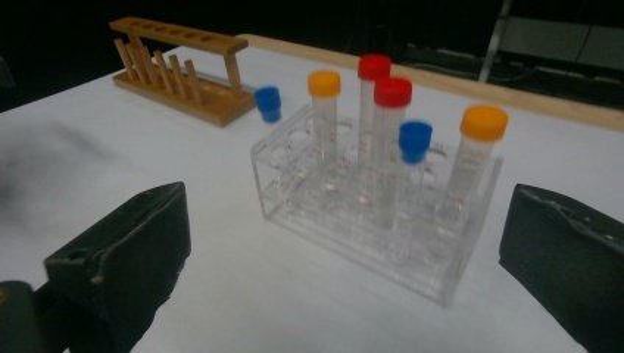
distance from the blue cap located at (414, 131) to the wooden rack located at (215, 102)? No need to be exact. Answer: Approx. 12 in
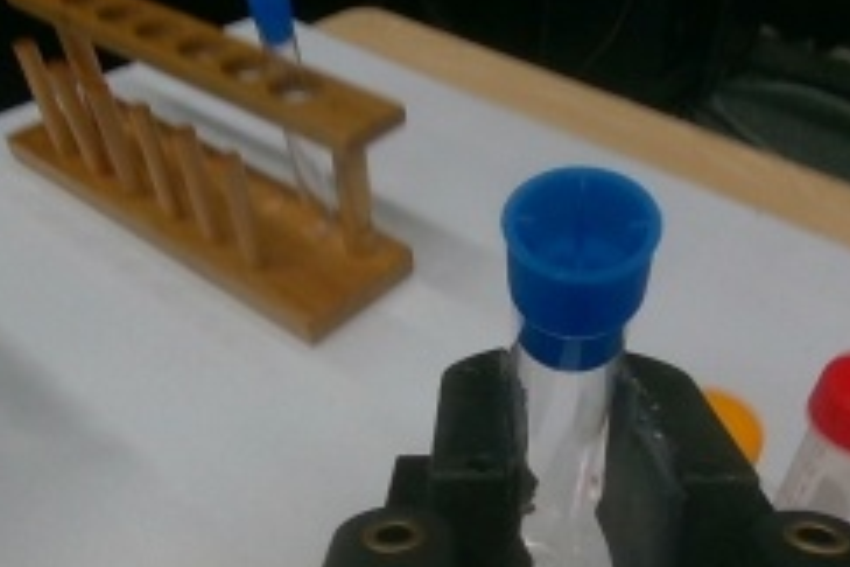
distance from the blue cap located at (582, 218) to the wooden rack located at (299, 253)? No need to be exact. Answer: Approx. 12 in
